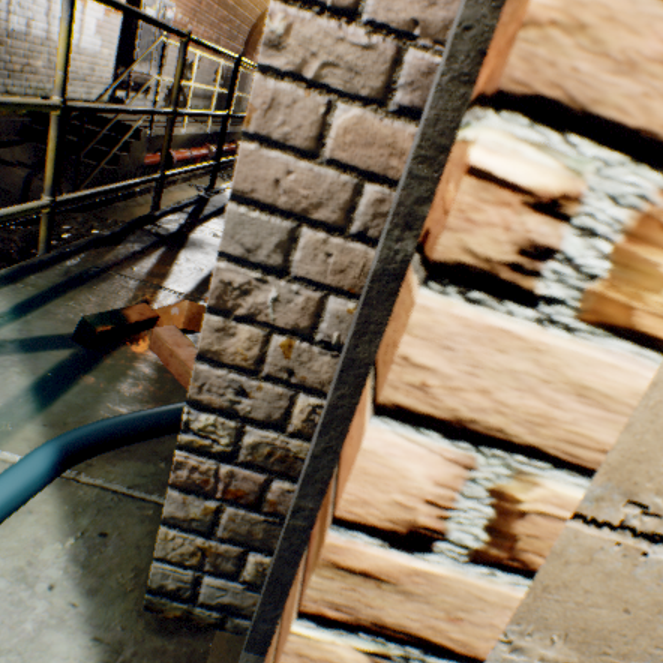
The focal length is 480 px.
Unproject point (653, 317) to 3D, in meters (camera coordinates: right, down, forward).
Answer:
(0.22, -0.01, 0.31)

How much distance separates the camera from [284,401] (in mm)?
870

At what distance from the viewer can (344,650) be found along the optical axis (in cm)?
47

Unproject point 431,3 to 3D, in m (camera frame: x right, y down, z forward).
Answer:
(0.13, -0.44, 0.59)

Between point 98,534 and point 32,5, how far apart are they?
723cm

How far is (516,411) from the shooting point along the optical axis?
1.16 feet

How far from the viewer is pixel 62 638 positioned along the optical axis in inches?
40.6

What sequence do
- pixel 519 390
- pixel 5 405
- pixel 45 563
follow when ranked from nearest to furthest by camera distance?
pixel 519 390 < pixel 45 563 < pixel 5 405

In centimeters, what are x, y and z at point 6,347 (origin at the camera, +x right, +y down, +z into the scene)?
(-112, 4, 175)

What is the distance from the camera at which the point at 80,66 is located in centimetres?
716

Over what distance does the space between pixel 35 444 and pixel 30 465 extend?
0.18 meters

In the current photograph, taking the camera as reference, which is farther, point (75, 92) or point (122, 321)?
point (75, 92)

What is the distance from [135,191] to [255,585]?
707 centimetres

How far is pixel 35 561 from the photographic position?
3.75 ft

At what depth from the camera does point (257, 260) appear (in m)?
0.77

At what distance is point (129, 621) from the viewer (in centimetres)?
109

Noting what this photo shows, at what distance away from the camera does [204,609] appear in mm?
1099

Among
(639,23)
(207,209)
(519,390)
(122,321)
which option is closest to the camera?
(639,23)

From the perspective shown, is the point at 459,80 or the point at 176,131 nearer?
the point at 459,80

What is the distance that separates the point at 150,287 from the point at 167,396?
903mm

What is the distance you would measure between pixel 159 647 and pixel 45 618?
0.76 ft

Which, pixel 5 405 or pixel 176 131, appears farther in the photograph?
pixel 176 131

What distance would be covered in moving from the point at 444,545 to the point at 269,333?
49 centimetres
